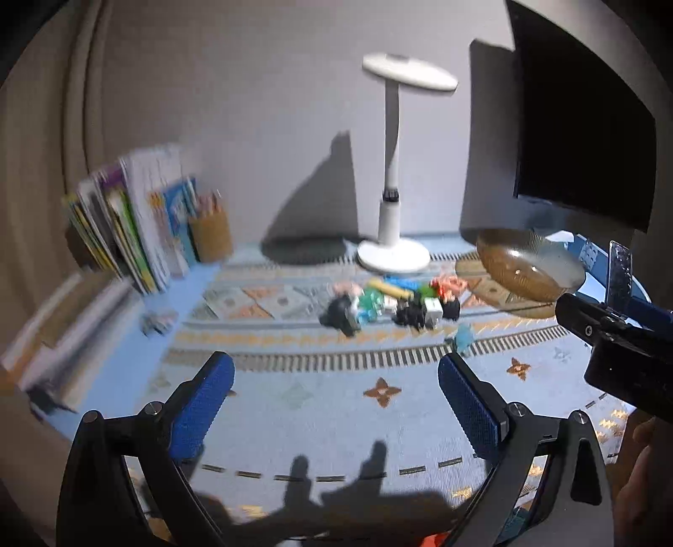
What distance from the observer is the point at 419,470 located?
0.639 ft

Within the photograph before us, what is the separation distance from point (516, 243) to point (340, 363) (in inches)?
20.44

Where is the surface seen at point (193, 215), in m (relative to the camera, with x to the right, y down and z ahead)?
(-0.325, -0.151, 0.523)

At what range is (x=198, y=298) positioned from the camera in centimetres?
45.8

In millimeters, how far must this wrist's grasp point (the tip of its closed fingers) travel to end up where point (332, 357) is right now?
216

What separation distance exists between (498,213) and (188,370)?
77.8 centimetres

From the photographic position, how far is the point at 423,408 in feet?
0.848

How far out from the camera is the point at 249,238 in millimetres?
637

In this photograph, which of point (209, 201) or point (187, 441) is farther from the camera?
point (209, 201)

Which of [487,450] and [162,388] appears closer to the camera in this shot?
[487,450]

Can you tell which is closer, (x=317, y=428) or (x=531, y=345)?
(x=317, y=428)

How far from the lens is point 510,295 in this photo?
1.374 feet

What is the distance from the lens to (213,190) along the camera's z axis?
563mm

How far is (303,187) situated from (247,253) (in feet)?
0.685

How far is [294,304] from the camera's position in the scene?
43.6 centimetres

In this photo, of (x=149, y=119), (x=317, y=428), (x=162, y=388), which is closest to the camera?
(x=317, y=428)

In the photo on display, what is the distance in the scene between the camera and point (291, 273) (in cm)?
51.9

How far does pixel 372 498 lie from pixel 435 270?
0.435 meters

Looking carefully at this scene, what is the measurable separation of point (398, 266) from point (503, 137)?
1.468 feet

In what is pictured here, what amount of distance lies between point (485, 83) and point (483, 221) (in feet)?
1.224

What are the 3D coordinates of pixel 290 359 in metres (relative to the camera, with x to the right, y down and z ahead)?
(-0.058, 0.106, 0.333)

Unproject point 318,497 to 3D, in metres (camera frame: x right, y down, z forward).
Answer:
(-0.014, 0.203, 0.178)

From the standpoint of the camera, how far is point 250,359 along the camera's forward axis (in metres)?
0.334

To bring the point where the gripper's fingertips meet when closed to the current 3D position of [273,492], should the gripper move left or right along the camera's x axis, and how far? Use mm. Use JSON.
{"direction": "left", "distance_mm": 58}

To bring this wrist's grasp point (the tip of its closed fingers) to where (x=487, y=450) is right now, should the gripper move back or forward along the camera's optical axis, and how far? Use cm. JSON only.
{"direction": "back", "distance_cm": 7.0}

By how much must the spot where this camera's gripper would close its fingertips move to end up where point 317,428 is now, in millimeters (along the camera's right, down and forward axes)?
(-17, 125, 116)

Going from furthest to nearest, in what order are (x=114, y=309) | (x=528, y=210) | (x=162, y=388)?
(x=528, y=210) > (x=114, y=309) > (x=162, y=388)
